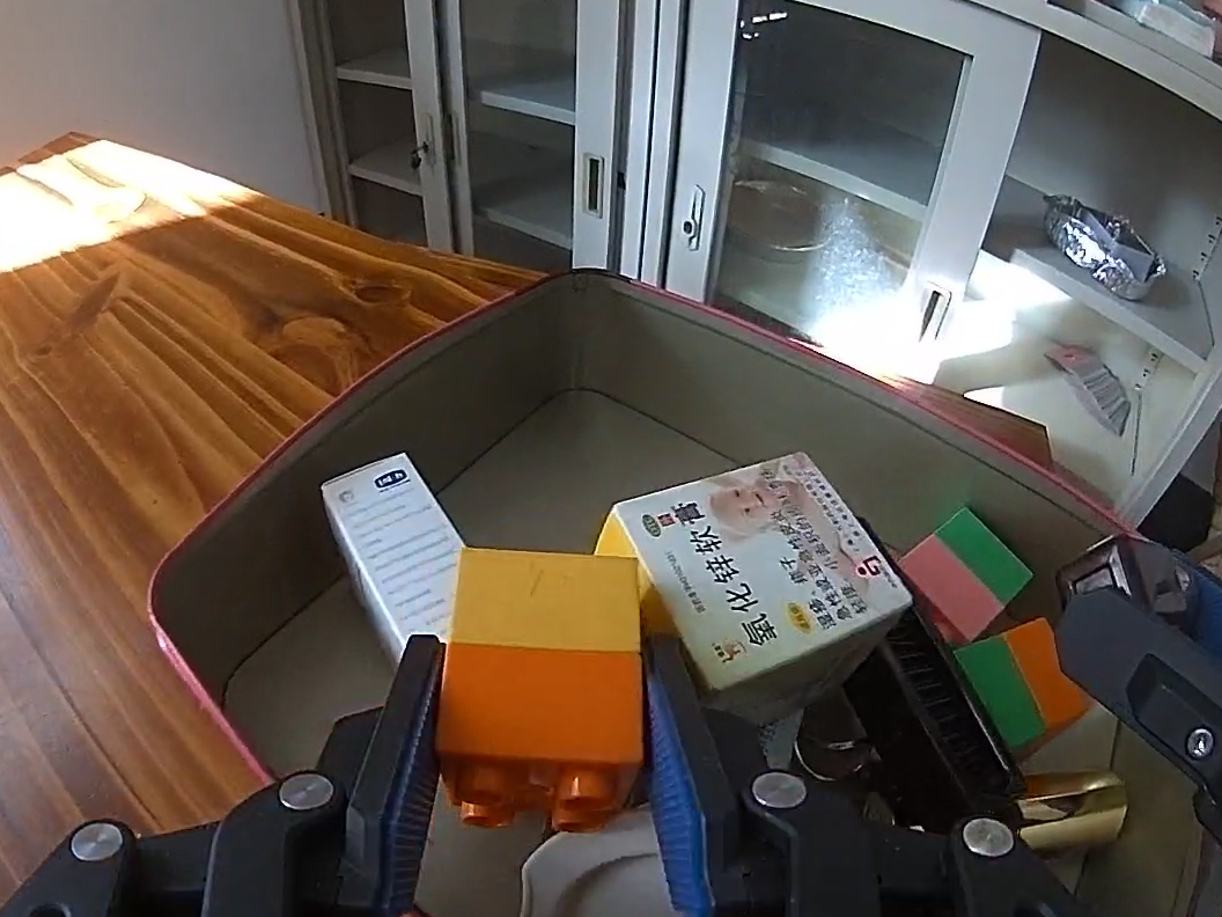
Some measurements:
(1) the orange-yellow block at x=542, y=662 how wide
Solution: 3.0 centimetres
(2) How far away from the viewer does the orange-yellow block at x=542, y=662 sit?
Solution: 10.6 centimetres
